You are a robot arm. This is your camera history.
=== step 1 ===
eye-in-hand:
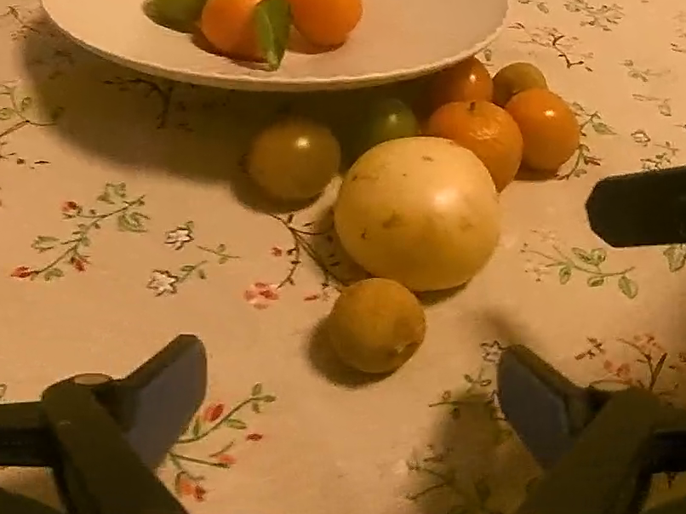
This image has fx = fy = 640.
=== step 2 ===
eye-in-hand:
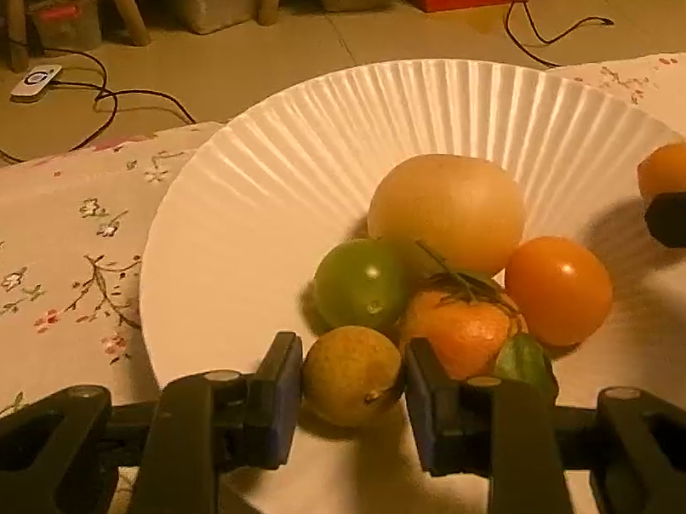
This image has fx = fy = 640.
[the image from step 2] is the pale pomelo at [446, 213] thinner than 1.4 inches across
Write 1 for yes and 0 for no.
0
